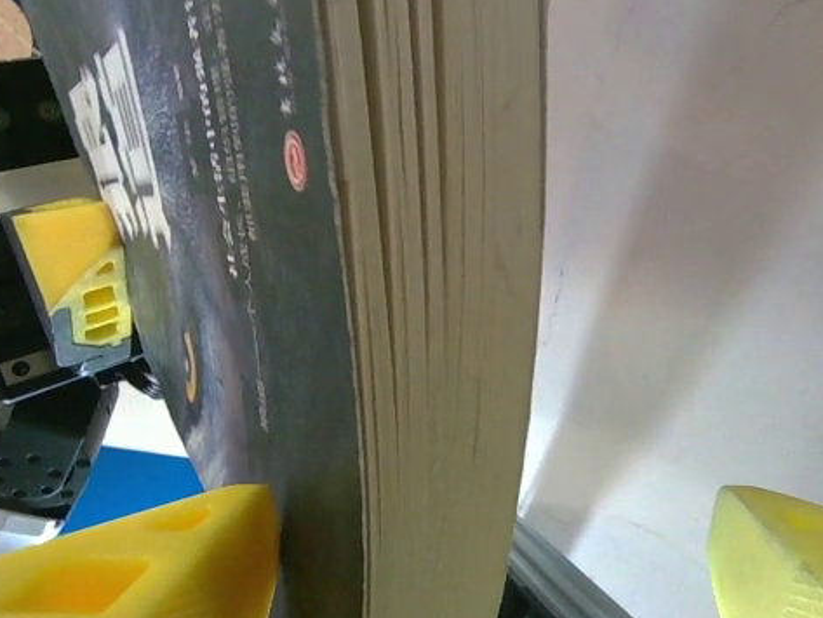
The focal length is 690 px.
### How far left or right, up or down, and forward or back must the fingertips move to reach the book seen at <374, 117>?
11 millimeters left / 58 millimeters up / 9 millimeters back.

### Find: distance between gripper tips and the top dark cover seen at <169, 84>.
Approximately 84 millimeters.

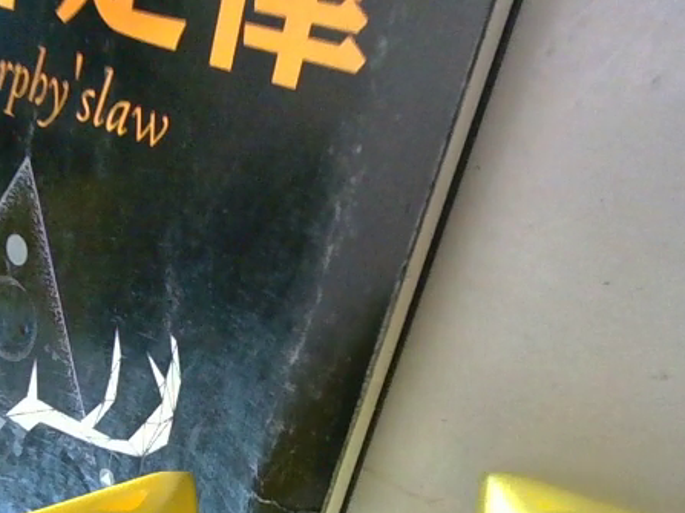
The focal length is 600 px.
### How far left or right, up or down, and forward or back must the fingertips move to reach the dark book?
35 millimeters left / 43 millimeters up / 45 millimeters forward.

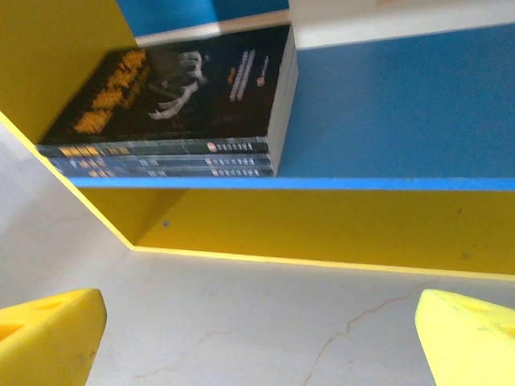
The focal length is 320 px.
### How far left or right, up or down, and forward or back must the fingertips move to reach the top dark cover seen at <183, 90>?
65 millimeters left / 30 millimeters up / 209 millimeters forward.

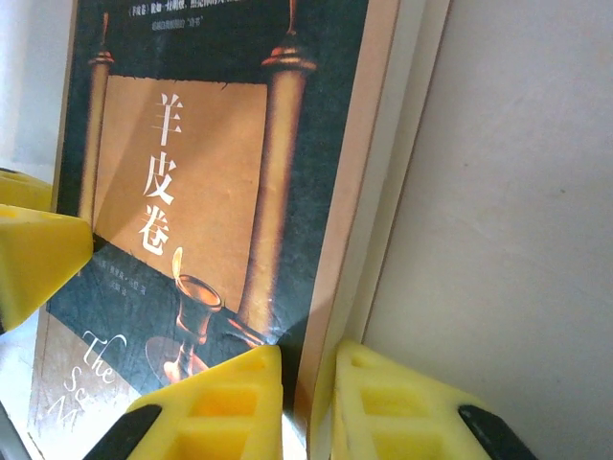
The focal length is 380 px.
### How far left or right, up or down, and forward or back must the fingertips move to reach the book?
22 millimeters left / 52 millimeters up / 35 millimeters forward.

